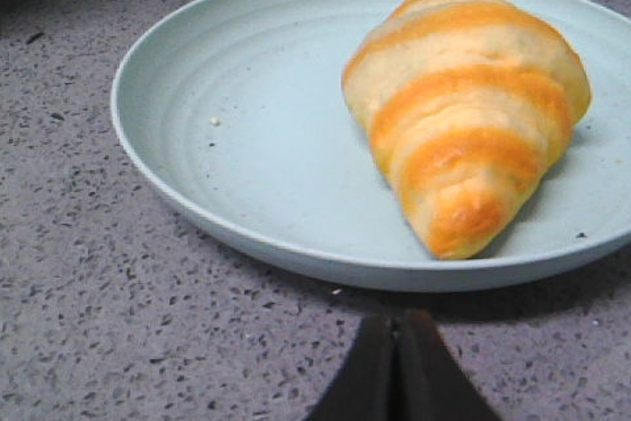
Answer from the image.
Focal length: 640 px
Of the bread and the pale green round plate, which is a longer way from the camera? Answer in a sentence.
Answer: I think the pale green round plate.
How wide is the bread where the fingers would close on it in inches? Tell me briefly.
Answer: Looks like 2.9 in.
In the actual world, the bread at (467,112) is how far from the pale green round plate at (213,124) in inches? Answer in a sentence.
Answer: My estimate is 4.0 in.
